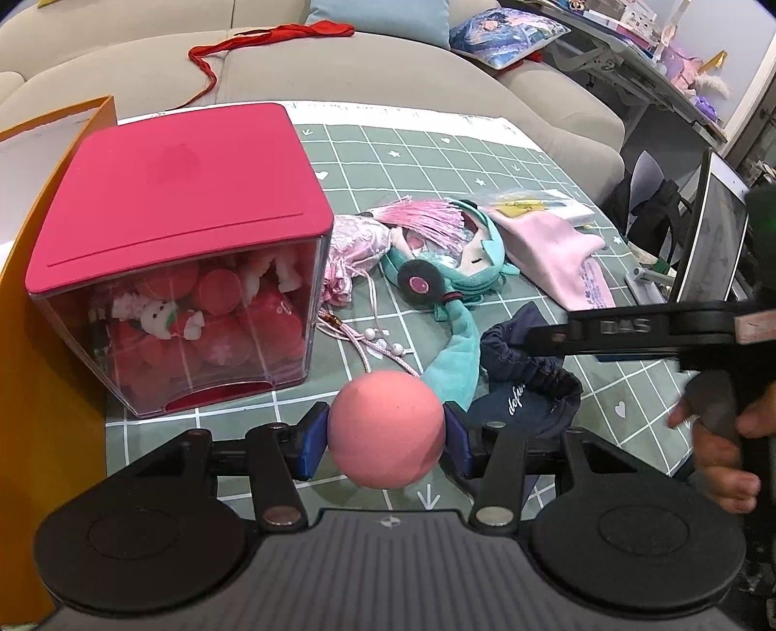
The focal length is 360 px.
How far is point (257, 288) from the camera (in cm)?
13.2
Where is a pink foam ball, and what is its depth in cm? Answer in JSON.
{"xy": [386, 419], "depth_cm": 11.6}
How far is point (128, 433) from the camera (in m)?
0.156
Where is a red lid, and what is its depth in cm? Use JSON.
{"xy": [176, 187], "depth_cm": 11.1}
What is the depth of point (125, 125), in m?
0.128
